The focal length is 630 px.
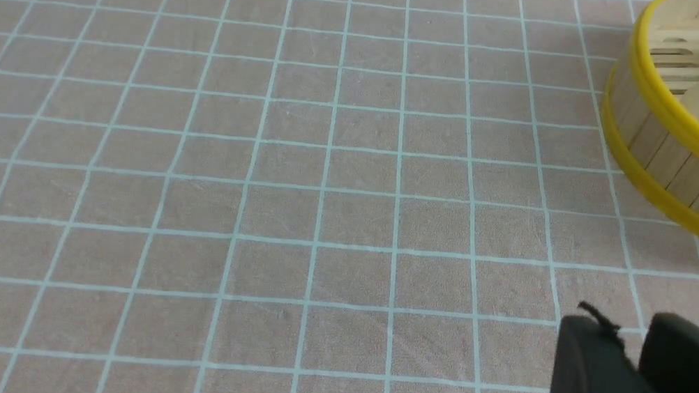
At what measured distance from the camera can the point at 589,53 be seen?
49.6cm

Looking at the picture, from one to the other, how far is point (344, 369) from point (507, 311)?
9.9 cm

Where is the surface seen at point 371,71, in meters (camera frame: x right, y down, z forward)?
(0.016, -0.094, 0.471)

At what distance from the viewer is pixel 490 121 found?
44.4 cm

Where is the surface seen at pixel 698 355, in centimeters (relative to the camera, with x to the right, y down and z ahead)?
(5.5, 2.5, 9.7)

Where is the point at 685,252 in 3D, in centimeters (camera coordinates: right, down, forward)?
(20.8, 3.5, 38.3)

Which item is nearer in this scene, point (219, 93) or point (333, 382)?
point (333, 382)

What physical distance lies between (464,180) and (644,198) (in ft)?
0.389

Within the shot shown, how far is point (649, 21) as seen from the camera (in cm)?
44.3

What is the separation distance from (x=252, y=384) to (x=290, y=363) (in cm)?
2.2

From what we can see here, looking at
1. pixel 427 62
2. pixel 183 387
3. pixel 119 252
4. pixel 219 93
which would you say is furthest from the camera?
pixel 427 62

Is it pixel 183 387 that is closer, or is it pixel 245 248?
pixel 183 387

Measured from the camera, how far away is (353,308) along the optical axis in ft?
1.152

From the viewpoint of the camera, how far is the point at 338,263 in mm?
369

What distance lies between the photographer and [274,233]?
38.0cm

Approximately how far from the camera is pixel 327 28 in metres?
0.498

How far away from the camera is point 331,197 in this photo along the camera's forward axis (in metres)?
0.398

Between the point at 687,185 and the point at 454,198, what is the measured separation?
141mm

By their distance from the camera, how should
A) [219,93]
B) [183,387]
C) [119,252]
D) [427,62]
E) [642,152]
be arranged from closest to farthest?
1. [183,387]
2. [119,252]
3. [642,152]
4. [219,93]
5. [427,62]

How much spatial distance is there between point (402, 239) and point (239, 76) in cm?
17.7

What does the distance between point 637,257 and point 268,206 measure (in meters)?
0.229

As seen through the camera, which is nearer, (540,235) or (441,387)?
(441,387)

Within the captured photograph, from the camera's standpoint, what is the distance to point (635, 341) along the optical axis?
0.345 m
